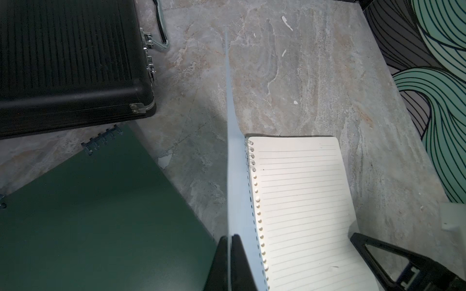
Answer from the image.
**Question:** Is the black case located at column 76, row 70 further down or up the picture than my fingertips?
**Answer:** up

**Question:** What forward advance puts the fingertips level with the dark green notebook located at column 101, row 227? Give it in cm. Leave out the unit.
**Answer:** 6.2

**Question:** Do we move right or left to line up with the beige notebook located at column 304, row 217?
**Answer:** right

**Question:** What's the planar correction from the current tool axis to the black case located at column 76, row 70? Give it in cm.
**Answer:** left: 15.2, up: 7.9

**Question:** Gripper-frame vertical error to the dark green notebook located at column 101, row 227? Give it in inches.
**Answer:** down: 2.7

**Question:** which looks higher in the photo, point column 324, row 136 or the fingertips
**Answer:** point column 324, row 136

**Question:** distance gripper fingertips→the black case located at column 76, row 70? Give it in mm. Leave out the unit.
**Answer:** 206

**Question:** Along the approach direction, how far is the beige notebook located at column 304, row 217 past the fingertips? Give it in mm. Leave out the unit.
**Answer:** 113

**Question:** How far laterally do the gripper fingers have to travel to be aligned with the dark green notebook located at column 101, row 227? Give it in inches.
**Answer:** left: 5.7

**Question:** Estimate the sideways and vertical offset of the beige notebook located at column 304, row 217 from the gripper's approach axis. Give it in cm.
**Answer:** right: 11.3, down: 11.2

